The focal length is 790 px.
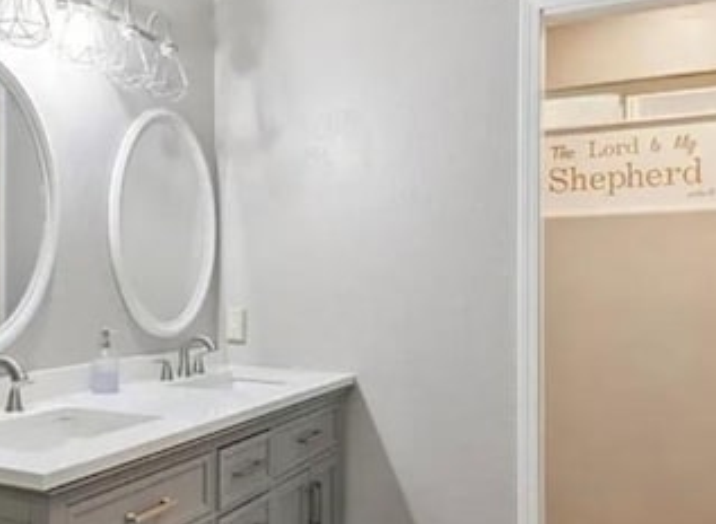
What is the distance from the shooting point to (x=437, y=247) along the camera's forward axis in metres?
2.73

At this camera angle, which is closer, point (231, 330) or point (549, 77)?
point (231, 330)

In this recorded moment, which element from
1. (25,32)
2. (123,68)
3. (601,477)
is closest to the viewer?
(25,32)

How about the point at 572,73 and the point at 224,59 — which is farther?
the point at 572,73

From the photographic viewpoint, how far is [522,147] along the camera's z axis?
8.58 feet

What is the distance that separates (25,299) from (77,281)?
0.78ft

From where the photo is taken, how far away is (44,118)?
2129 millimetres

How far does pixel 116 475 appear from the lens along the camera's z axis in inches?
61.6

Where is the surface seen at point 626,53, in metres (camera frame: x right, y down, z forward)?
(1.14, -0.91, 3.63)

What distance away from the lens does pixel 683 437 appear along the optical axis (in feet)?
11.6

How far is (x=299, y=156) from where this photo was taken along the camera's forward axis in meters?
2.93

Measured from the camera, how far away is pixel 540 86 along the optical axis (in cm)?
263

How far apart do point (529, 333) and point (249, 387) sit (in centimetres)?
91

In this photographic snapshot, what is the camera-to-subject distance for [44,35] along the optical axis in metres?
2.00

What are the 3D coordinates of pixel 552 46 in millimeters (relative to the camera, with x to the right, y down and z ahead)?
(858, -980, 3736)

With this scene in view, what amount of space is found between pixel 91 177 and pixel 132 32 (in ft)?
1.57

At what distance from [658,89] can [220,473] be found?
103 inches

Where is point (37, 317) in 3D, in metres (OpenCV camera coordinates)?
(-0.90, 0.16, 2.10)

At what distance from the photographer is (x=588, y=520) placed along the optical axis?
12.0 feet

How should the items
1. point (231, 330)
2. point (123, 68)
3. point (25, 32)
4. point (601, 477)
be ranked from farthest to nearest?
point (601, 477) > point (231, 330) > point (123, 68) > point (25, 32)

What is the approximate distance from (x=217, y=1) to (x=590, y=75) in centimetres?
170

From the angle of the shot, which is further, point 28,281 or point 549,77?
point 549,77

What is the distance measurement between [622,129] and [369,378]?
168 cm
